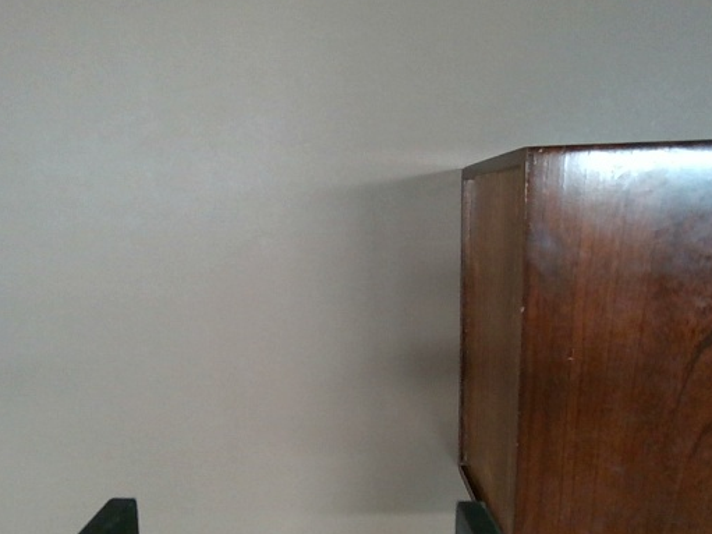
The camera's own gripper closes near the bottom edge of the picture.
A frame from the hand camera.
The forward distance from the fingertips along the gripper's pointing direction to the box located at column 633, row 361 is 23.5 cm.
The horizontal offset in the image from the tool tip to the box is 23.4 cm right.
